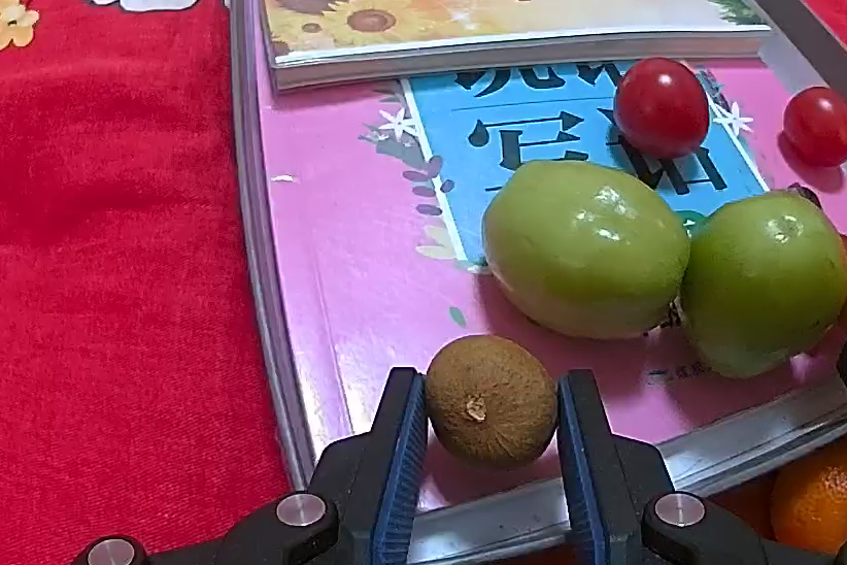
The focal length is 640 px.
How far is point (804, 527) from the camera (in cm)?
12.7
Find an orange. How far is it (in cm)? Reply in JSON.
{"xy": [839, 494], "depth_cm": 12.6}
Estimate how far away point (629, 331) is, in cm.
14.0
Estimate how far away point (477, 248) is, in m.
0.17
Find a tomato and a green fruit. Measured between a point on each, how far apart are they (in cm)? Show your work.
Tomato: pixel (662, 108), depth ≈ 18.5 cm
Green fruit: pixel (587, 252), depth ≈ 13.4 cm
Gap across the image ≈ 5.1 cm
Depth gap = 18.5 − 13.4 = 5.1 cm
Straight-line distance = √(gap across the image² + depth gap²) = √(5.1² + 5.1²) = 7.2 cm
